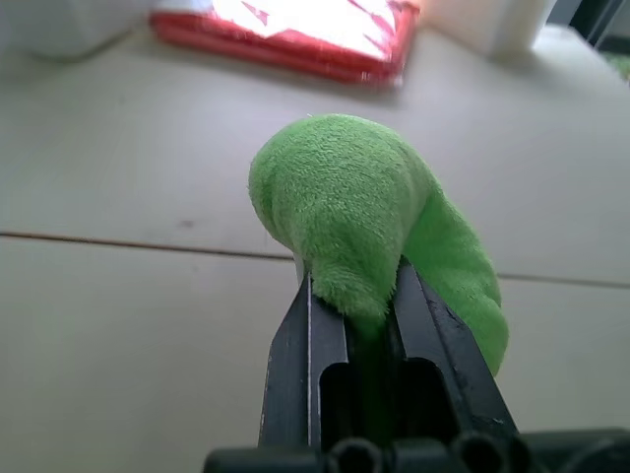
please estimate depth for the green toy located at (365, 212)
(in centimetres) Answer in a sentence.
The green toy located at (365, 212) lies at roughly 7.4 cm from the camera.
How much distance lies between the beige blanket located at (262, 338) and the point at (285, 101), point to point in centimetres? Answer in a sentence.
I don't see a beige blanket.
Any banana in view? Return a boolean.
False
